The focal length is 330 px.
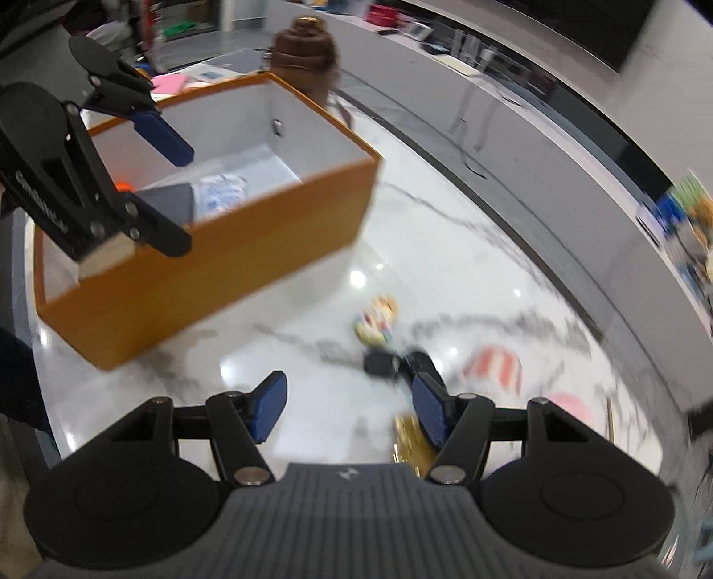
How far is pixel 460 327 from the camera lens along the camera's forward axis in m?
0.332

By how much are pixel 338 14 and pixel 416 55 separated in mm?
703

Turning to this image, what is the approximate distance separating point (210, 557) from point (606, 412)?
449 mm

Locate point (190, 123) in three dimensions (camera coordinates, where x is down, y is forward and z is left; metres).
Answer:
(-0.207, 0.319, 0.189)

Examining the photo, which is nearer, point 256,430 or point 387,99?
point 256,430

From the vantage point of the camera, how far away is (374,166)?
0.270 meters

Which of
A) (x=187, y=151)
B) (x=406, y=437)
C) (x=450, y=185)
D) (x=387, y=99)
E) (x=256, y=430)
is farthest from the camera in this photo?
(x=387, y=99)

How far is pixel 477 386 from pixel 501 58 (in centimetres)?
150.7

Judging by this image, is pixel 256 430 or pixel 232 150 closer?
pixel 256 430

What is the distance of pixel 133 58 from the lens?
3.420ft

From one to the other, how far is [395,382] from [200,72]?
0.668 meters

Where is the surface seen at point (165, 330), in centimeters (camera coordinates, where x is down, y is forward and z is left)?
(2.6, 25.4, 16.0)

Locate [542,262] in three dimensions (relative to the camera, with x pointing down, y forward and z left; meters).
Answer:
(-0.131, 1.031, -0.667)

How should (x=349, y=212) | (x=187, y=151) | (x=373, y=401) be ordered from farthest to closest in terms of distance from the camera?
(x=349, y=212) → (x=373, y=401) → (x=187, y=151)

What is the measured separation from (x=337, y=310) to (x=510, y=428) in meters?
0.241

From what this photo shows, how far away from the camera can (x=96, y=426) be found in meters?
0.209

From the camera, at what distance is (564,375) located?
0.326 metres

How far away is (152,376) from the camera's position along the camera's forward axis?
246mm

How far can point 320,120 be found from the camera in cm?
29.7

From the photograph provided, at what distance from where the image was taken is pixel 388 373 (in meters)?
0.284

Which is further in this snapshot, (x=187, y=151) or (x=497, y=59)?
(x=497, y=59)

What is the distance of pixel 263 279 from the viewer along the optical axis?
11.66 inches

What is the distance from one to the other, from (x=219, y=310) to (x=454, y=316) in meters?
0.233
